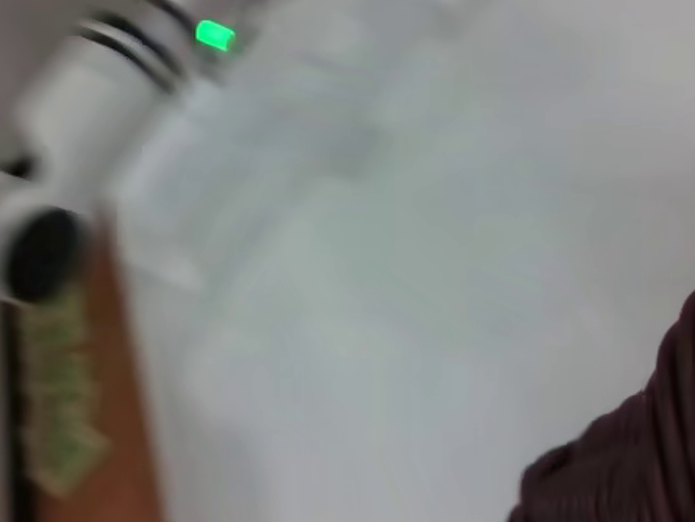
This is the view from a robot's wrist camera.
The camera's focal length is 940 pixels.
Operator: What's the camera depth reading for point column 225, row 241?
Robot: 62 centimeters
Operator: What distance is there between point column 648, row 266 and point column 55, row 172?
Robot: 32 centimeters
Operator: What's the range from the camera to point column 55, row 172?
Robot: 51 centimeters
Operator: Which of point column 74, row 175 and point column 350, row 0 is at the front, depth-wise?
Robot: Point column 74, row 175
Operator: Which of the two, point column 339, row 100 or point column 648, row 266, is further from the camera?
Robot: Point column 339, row 100
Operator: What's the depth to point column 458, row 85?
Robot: 63 centimeters
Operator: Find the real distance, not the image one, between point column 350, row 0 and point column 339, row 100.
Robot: 11 centimeters
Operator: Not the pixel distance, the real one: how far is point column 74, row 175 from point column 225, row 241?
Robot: 12 centimeters
